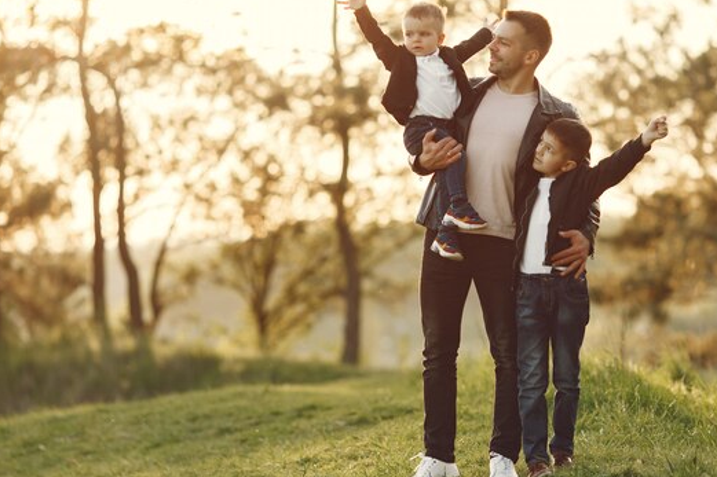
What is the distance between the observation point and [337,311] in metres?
34.3

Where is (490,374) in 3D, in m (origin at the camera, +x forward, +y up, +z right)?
(9.98, -1.12, 1.08)

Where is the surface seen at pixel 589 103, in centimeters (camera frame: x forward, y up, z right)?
(2281, 253, 434)

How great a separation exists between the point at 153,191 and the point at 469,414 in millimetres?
21064

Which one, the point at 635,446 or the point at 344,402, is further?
the point at 344,402

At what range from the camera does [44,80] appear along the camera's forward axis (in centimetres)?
2172

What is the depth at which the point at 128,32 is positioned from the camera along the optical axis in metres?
22.3

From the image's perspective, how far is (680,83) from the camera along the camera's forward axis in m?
23.9

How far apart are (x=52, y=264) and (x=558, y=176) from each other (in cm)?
2859

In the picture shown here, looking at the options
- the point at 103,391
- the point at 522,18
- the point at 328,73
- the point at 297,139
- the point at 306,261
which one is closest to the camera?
the point at 522,18

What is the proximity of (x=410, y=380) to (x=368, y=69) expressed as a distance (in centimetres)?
1044

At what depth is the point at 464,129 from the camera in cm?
571

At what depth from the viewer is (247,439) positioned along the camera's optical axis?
10.1 metres

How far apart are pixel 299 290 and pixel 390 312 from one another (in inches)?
107

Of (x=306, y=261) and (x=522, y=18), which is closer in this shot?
(x=522, y=18)

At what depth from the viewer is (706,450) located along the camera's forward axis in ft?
21.4

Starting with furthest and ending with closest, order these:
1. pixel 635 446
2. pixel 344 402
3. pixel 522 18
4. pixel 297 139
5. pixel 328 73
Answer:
pixel 297 139
pixel 328 73
pixel 344 402
pixel 635 446
pixel 522 18

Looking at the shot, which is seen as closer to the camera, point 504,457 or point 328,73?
point 504,457

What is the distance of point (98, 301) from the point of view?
70.9 ft

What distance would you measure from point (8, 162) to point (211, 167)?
457 centimetres

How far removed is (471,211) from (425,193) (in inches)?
13.3

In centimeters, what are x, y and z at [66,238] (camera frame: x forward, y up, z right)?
(3243, 0, -773)

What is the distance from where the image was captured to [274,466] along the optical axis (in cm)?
790
